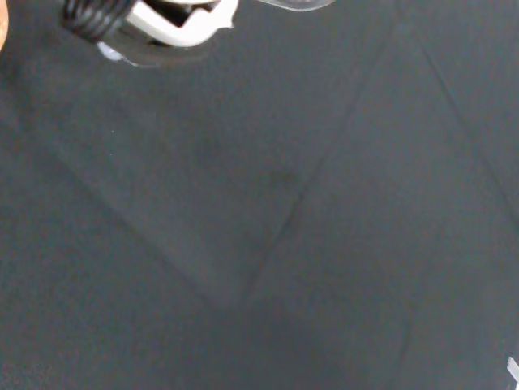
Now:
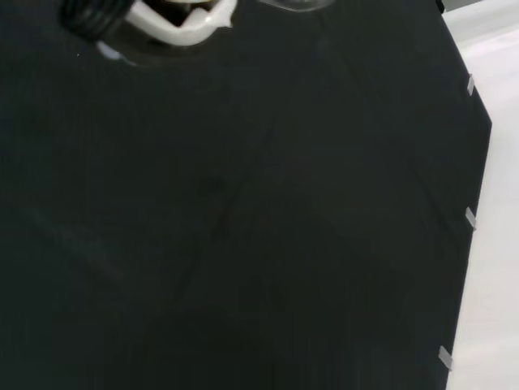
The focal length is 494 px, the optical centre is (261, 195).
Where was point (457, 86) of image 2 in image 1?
out of view
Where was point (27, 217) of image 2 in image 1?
[108, 205]
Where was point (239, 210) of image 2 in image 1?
[311, 206]
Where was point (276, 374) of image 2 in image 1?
[344, 377]
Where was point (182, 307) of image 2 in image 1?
[253, 303]
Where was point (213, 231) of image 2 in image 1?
[285, 226]
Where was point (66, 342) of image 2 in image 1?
[142, 333]
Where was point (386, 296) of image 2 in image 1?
[458, 302]
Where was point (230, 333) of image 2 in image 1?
[300, 332]
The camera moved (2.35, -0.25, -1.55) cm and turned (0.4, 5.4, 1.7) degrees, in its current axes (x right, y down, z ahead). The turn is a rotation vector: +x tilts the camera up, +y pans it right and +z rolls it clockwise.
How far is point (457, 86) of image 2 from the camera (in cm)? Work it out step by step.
Match in image 1: out of view, so can't triangulate
Depth by eye ≈ 91.9 cm
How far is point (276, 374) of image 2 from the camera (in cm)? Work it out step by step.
Match in image 1: (344, 377)
Lens distortion: small
With the camera's turn undone = (344, 377) rotated by (-0.4, -5.4, -1.7) degrees = (302, 377)
Shift in x = 302 - 276 = 26 px
Pixels from centre = 302 - 261 = 41 px
Depth = (focal length × move right - pixels from centre × move ahead) / shift = (494 × 2.35 - 41 × (-1.55)) / 26 = (1160.9 - (-63.55)) / 26 = 1224.45 / 26 = 47.1 cm
